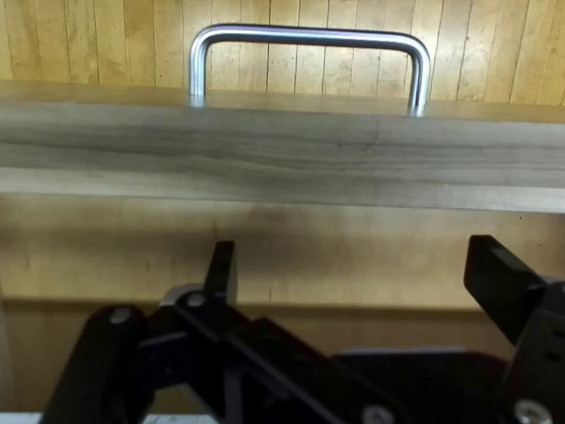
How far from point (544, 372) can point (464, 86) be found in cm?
90.9

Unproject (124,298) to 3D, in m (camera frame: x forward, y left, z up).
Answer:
(0.259, 0.096, -0.052)

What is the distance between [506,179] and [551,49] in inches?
36.42

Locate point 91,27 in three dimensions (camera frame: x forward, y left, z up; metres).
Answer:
(0.811, 0.364, 0.350)

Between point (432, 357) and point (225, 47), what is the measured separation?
82.6 cm

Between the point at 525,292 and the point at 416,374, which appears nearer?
the point at 416,374

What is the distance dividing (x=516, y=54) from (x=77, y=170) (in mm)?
960

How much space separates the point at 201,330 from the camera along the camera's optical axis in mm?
103

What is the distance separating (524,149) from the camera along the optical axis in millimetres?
134

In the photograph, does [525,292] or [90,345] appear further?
[525,292]

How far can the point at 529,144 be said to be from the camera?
0.134 m

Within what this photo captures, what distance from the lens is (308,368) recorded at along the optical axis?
0.084 meters

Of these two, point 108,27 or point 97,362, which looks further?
point 108,27

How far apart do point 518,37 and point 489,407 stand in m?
0.967

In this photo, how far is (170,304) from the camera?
4.59 inches

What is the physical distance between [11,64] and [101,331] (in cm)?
92.6

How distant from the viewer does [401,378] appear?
0.295 feet

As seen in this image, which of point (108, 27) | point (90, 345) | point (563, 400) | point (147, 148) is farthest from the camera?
point (108, 27)

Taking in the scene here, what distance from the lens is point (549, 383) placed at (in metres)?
0.079

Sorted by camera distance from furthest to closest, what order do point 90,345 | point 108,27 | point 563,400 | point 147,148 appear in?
point 108,27 → point 147,148 → point 90,345 → point 563,400

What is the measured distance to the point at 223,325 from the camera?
10.1 centimetres

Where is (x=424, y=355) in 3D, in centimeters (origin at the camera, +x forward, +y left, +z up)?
(9.7, -3.2, -3.2)

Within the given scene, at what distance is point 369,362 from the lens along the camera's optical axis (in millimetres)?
95
